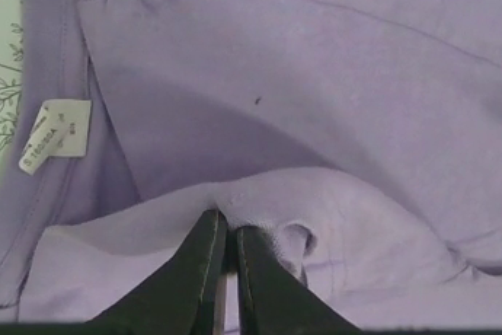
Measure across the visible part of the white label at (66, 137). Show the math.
Physical size ≈ 2.3 cm
Edge pixels: (31, 134), (86, 140)
Size in the image = √((86 − 31)² + (140 − 134)²) = 55 px
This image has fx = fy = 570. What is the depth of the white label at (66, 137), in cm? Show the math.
Depth = focal length × physical size ÷ size in the image = 570 × 2.3 ÷ 55 = 23.8 cm
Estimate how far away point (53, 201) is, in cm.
24.8
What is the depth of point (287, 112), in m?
0.258
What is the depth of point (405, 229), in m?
0.275
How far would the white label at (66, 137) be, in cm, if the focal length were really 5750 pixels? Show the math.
Depth = focal length × physical size ÷ size in the image = 5750 × 2.3 ÷ 55 = 240.5 cm
